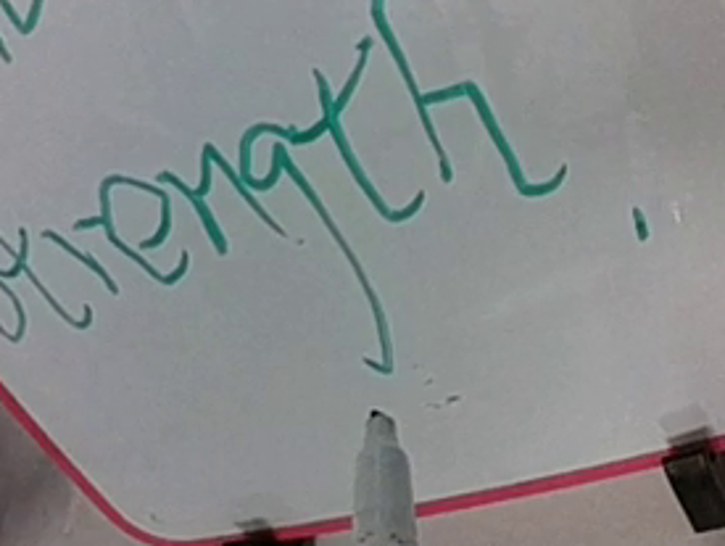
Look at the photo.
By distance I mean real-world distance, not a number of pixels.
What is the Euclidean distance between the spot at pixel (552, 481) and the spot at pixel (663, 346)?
About 6.8 centimetres.
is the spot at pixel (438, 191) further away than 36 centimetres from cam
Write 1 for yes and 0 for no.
0
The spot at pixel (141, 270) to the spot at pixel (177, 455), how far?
About 8.1 centimetres.
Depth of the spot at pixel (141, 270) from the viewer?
About 25.2 centimetres.
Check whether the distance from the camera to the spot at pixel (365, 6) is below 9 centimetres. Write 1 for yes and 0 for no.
0
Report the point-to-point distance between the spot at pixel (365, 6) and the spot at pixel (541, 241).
About 7.3 centimetres.
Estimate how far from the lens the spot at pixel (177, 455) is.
About 30.2 centimetres.
